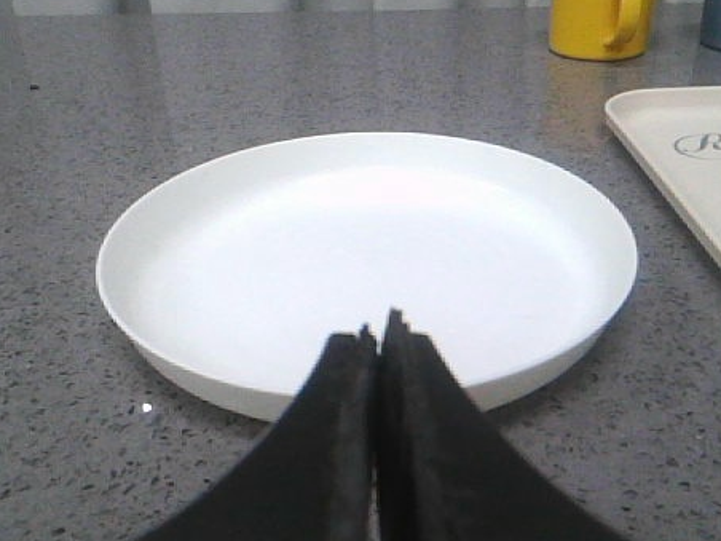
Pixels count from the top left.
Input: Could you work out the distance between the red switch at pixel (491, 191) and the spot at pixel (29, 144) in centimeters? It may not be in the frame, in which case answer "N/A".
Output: N/A
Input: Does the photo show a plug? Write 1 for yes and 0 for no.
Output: 0
Input: Check whether the camera can see a round white plate. Write 1 for yes and 0 for no.
Output: 1
